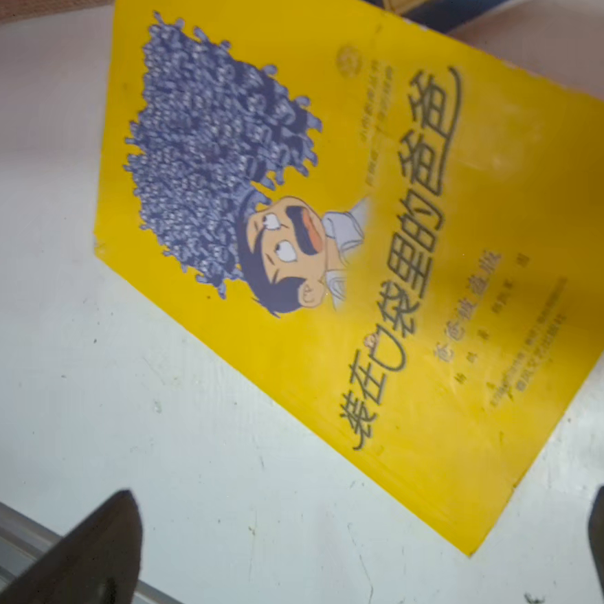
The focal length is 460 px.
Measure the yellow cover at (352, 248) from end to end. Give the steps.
Real size ≈ 21.2 cm
Edge pixels: (104, 141), (599, 355)
Size in pixels = √((599 - 104)² + (355 - 141)²) = 539 px
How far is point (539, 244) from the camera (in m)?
0.136
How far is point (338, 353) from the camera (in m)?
0.174
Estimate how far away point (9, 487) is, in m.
0.315
